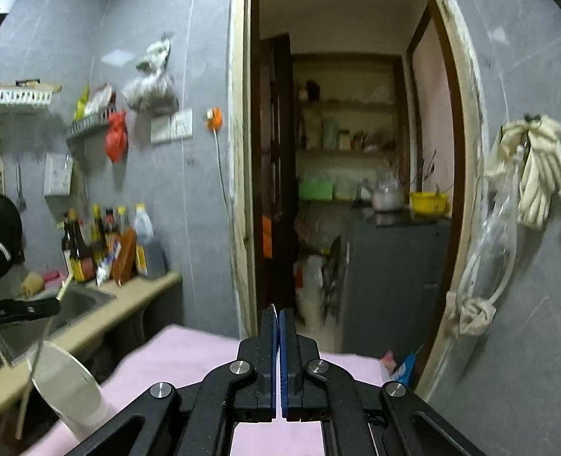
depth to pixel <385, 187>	1358 millimetres
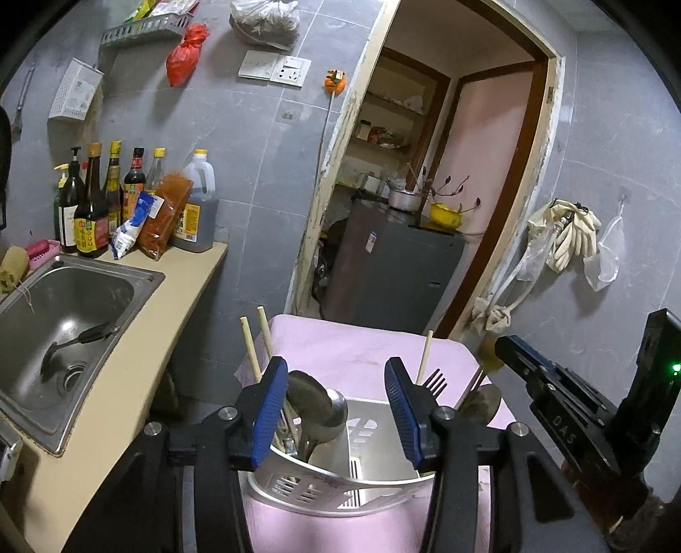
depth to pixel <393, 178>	1904 millimetres
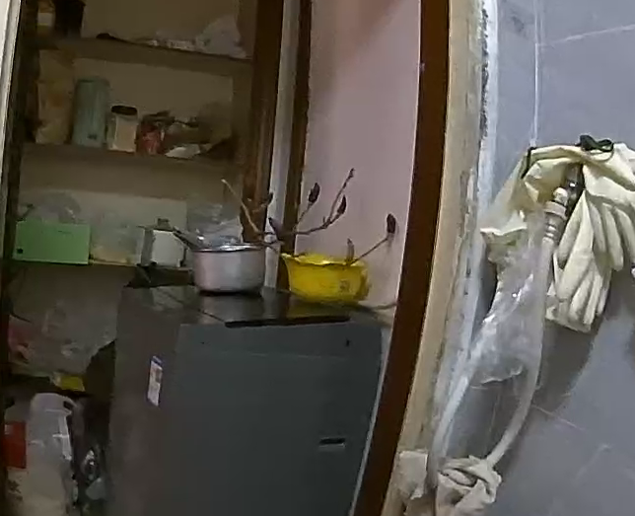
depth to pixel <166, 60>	2049 millimetres
